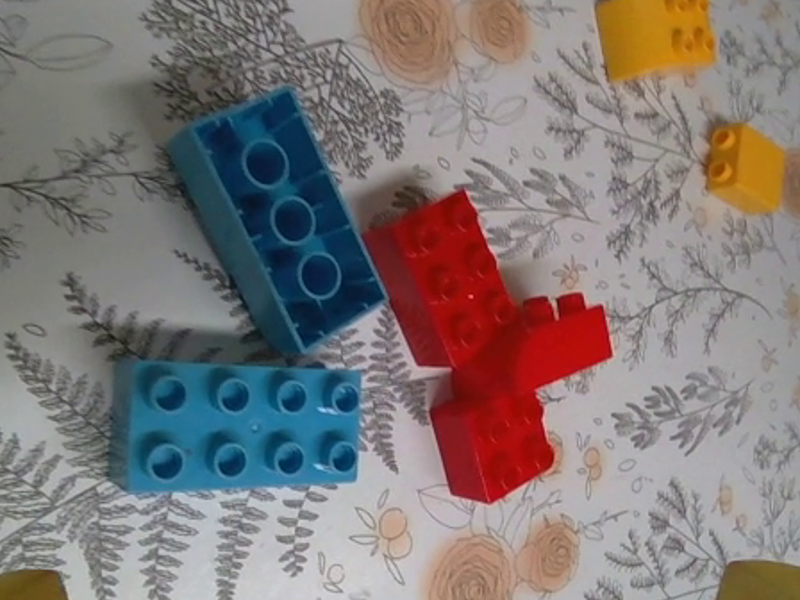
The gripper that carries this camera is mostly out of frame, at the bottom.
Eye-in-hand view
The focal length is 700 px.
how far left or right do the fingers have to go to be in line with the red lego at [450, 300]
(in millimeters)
right: 19
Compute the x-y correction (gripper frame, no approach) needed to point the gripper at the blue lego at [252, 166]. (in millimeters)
left: 36 / up: 33
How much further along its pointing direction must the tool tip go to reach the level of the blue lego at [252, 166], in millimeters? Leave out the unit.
117
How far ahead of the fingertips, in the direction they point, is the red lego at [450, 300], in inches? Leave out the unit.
5.0
